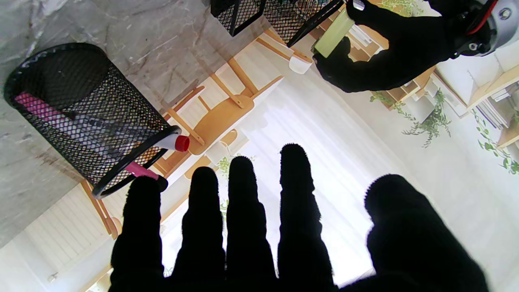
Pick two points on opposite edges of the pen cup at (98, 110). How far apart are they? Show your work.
Actual span ≈ 7.8 cm
Endpoints: (56, 150), (130, 82)
Span in the image = √((130 − 56)² + (150 − 82)²) = 100 px
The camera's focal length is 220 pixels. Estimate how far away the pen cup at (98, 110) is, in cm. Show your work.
Depth = focal length × actual span / span in the image = 220 × 7.8 / 100 = 17.2 cm
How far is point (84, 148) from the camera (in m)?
0.173
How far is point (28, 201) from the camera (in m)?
0.340
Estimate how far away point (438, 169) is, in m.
0.508
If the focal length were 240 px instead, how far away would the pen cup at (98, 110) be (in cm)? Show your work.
Depth = focal length × actual span / span in the image = 240 × 7.8 / 100 = 18.7 cm
